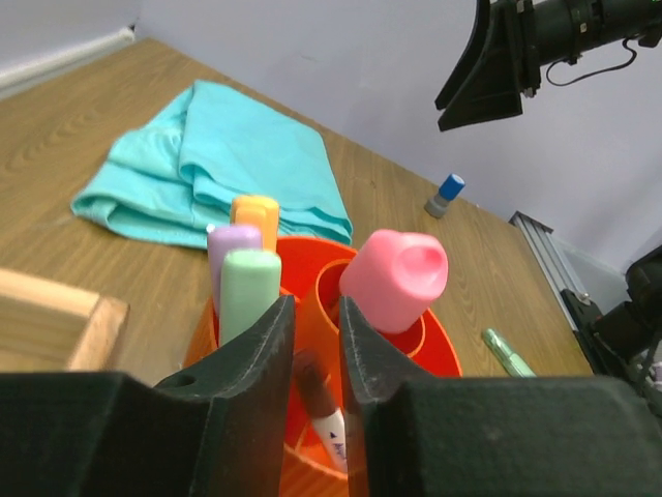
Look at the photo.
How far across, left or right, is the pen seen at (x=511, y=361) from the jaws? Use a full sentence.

Relative to the jaws, the side-to-side position of the pen seen at (x=511, y=361) is 19.1 centimetres right.

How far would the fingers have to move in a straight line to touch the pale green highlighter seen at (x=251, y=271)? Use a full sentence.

The pale green highlighter seen at (x=251, y=271) sits 2.9 centimetres from the gripper's fingertips.

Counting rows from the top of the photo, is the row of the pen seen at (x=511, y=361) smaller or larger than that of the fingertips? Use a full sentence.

The row number is larger for the pen seen at (x=511, y=361).

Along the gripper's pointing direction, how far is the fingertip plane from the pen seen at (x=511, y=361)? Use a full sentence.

The axial distance from the jaws to the pen seen at (x=511, y=361) is 10.1 centimetres.

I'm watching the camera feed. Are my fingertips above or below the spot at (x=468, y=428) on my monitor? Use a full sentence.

In the shot, the fingertips are above the spot at (x=468, y=428).

